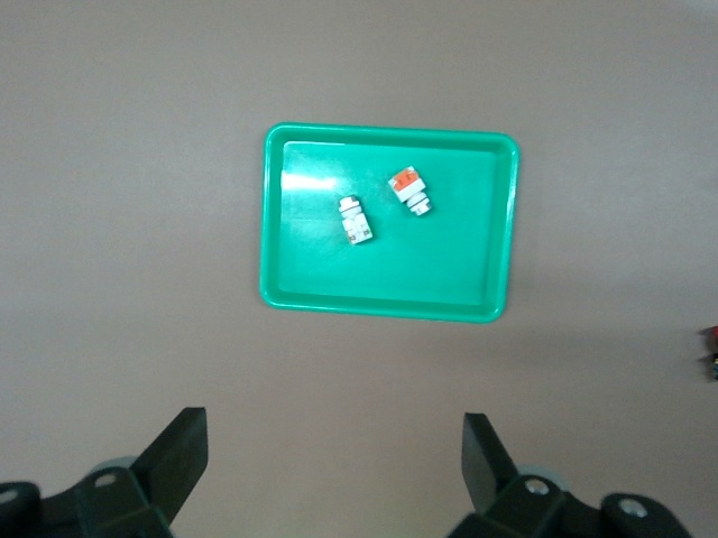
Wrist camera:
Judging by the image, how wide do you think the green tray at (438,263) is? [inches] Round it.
About 13 in.
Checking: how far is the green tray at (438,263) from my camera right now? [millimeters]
About 613 mm.
